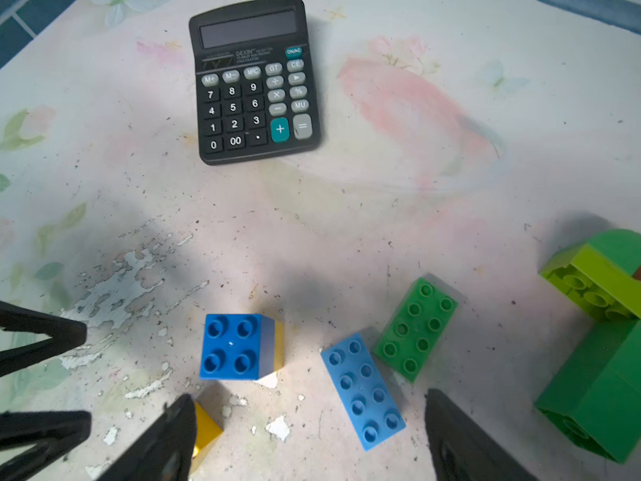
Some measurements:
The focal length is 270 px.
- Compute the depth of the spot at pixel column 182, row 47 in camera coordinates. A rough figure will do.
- Roughly 335 mm from the viewpoint.
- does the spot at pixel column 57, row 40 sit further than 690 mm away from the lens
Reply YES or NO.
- NO.
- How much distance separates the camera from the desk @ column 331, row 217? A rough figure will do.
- Roughly 254 mm.
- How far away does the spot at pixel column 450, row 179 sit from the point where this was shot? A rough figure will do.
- It's about 264 mm away.
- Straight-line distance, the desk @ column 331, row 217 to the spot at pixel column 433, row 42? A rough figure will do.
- Close to 232 mm.
